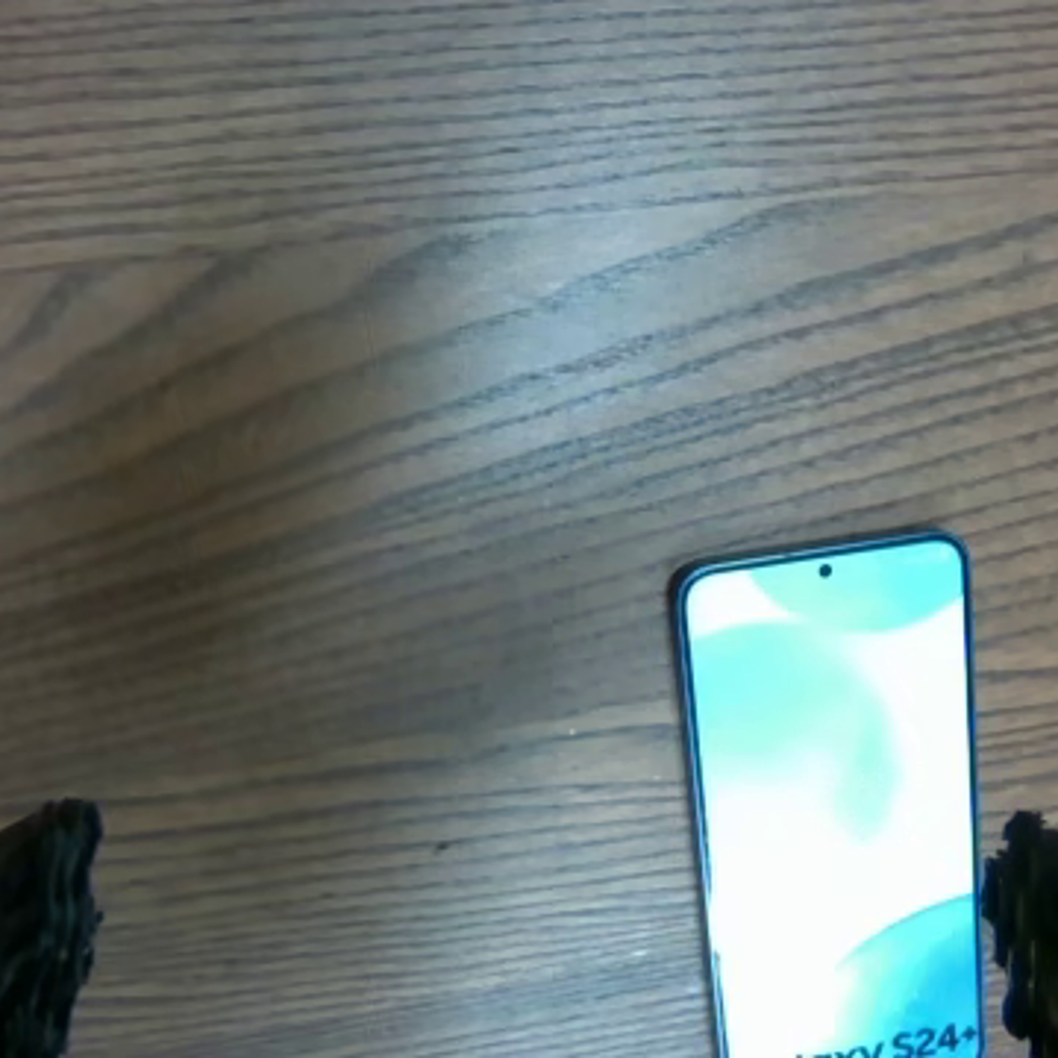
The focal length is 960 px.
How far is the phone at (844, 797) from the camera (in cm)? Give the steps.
True size ≈ 7.4 cm
Endpoints: (698, 802), (974, 794)
Apparent size = √((974 - 698)² + (802 - 794)²) = 276 px
Distance = focal length × true size / apparent size = 960 × 7.4 / 276 = 25.7 cm
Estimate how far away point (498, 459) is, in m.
0.228
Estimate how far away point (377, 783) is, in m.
0.239
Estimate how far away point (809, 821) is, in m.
0.247
